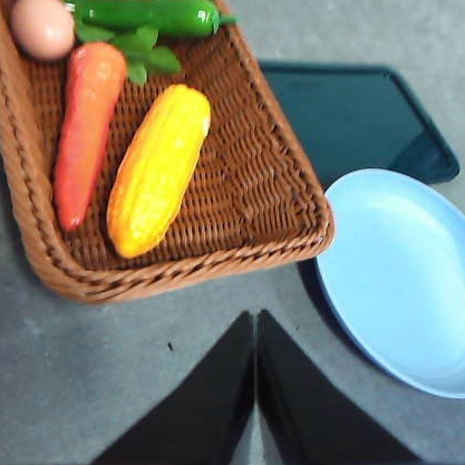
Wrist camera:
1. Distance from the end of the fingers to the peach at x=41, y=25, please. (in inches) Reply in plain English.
Measured from the fingertips, the peach at x=41, y=25 is 12.3 inches away.
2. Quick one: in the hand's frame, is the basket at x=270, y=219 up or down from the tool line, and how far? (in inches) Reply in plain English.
In the gripper's frame, the vertical correction needed to align with the basket at x=270, y=219 is 2.8 inches down.
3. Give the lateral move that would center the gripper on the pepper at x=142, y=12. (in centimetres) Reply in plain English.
To line the gripper up with the pepper at x=142, y=12, it needs to move 9.0 centimetres left.
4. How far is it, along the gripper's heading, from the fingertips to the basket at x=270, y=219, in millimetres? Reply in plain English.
Along the tool axis, the basket at x=270, y=219 sits beyond the tool tip by 238 millimetres.
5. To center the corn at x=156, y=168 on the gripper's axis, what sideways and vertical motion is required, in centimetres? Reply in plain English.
Aligning the claw with the corn at x=156, y=168 in the gripper frame takes 6.4 centimetres left and 2.1 centimetres down.
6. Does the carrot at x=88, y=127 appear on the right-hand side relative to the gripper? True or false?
False
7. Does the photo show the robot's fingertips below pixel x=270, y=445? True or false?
False.
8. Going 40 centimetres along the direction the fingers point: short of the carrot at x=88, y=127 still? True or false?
False
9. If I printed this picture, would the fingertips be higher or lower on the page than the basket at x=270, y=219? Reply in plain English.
In the picture, the fingertips appear lower than the basket at x=270, y=219.
